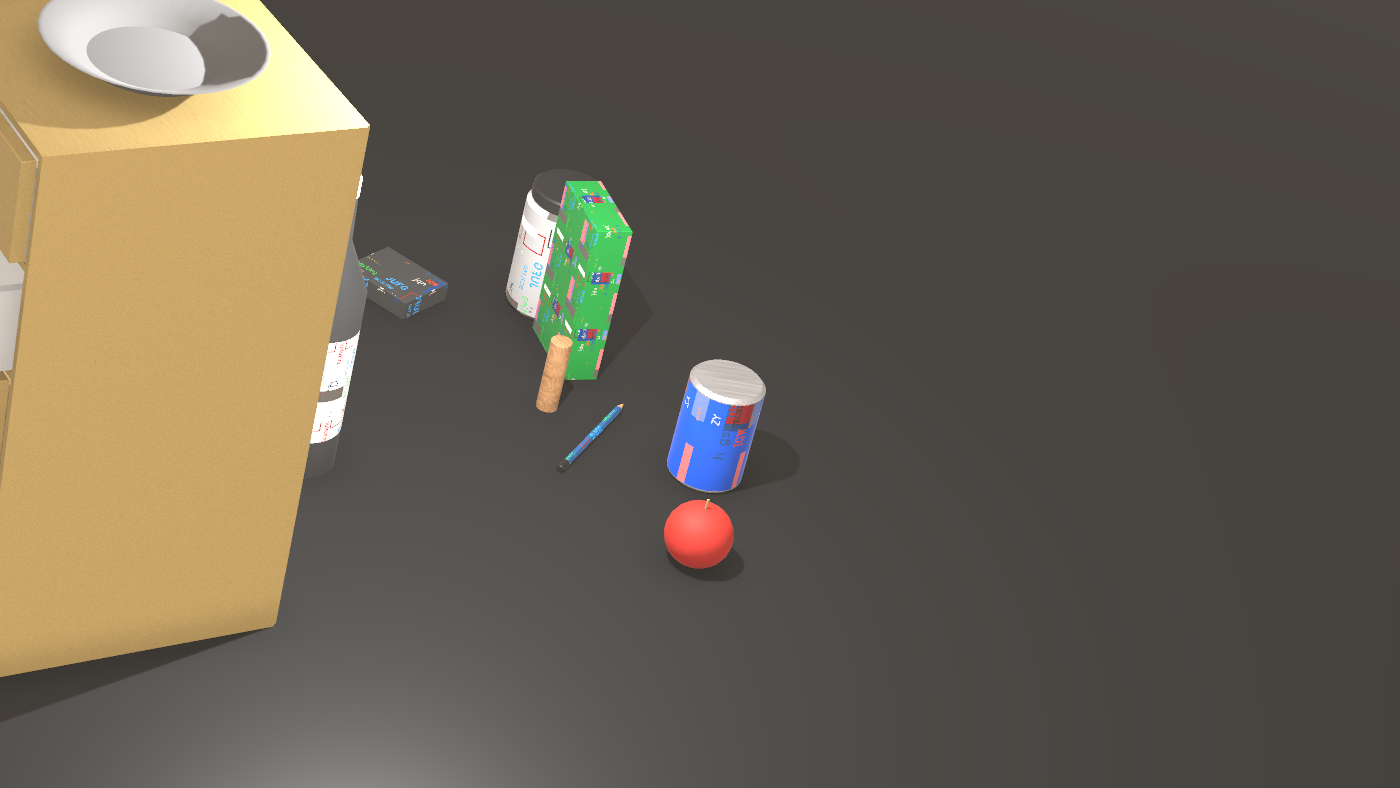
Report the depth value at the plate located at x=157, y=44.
2.43 m.
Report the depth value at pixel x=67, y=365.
2.38 m.
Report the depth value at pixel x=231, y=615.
2.63 m.
